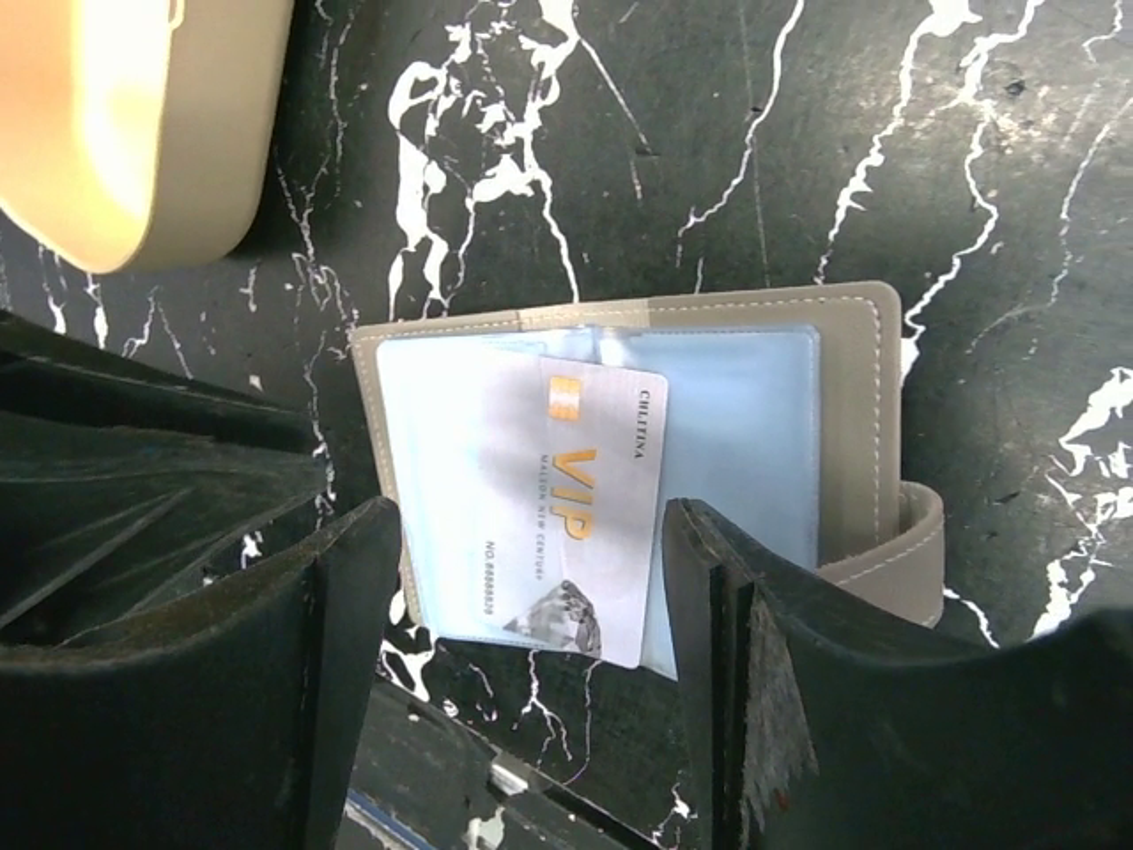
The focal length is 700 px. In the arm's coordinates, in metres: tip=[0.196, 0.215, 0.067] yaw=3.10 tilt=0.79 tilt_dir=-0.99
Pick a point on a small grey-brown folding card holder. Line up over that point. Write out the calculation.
Small grey-brown folding card holder: at (878, 535)
Where the gripper would land: (608, 462)
Gap right in the picture ≈ 0.066 m
Gap up in the picture ≈ -0.005 m
Picture right, in the arm's axes = (cos(yaw), sin(yaw)) = (cos(3.10), sin(3.10)) = (-0.999, 0.042)
Picture up, in the arm's axes = (-sin(yaw), cos(yaw)) = (-0.042, -0.999)
Move = gap right × picture right + gap up × picture up = 0.066 × (-0.999, 0.042) + (-0.005) × (-0.042, -0.999) = (-0.066, 0.008) m
New position = tip + move = (0.196, 0.215) + (-0.066, 0.008) = (0.130, 0.223) m
Length of the move = √((-0.066)² + 0.008²) = 0.066 m
Already lined up (within 0.02 m)? 0.066 ≥ 0.02, so no
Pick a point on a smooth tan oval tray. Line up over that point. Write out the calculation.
Smooth tan oval tray: at (138, 101)
Where the gripper would land: (608, 462)
Gap right in the picture ≈ -0.188 m
Gap up in the picture ≈ 0.103 m
Picture right, in the arm's axes = (cos(yaw), sin(yaw)) = (cos(3.10), sin(3.10)) = (-0.999, 0.042)
Picture up, in the arm's axes = (-sin(yaw), cos(yaw)) = (-0.042, -0.999)
Move = gap right × picture right + gap up × picture up = -0.188 × (-0.999, 0.042) + 0.103 × (-0.042, -0.999) = (0.183, -0.111) m
New position = tip + move = (0.196, 0.215) + (0.183, -0.111) = (0.379, 0.104) m
Length of the move = √(0.183² + (-0.111)²) = 0.214 m
Already lined up (within 0.02 m)? 0.214 ≥ 0.02, so no
